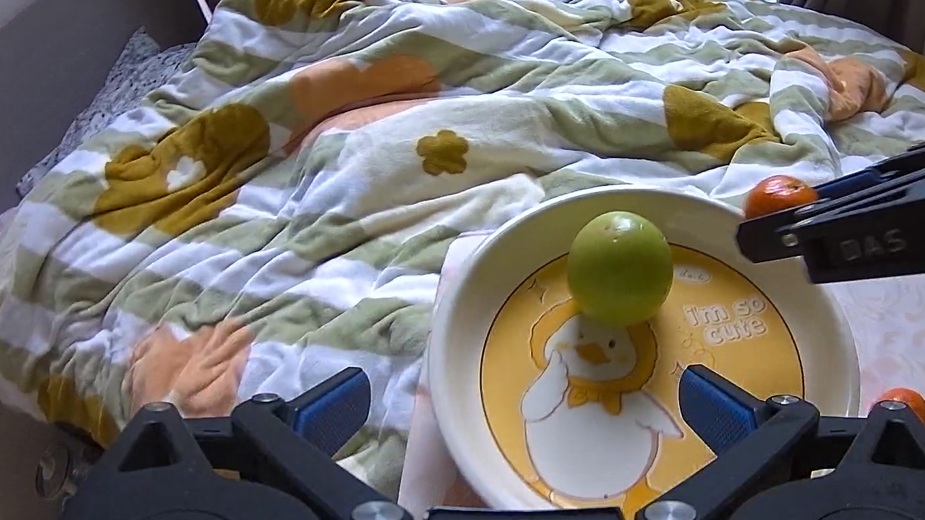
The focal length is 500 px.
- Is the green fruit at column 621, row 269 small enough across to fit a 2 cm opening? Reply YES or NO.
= NO
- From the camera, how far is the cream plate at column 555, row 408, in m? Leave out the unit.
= 0.216
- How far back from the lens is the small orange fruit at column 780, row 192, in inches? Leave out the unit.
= 7.4
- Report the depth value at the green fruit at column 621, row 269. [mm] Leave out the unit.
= 215
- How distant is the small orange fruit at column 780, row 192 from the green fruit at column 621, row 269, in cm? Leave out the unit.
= 7.8
